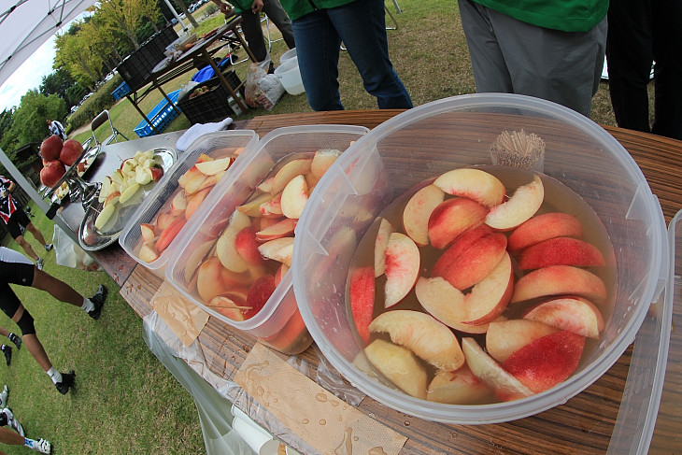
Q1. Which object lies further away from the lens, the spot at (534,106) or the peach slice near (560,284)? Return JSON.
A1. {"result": "spot at (534,106)"}

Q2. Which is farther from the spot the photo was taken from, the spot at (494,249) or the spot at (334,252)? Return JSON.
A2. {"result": "spot at (334,252)"}

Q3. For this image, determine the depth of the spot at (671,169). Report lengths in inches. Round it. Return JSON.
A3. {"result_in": 19}

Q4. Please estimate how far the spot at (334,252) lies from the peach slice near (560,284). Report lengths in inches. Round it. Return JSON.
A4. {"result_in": 9}

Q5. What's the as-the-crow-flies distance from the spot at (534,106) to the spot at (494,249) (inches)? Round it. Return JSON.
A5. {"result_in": 6}

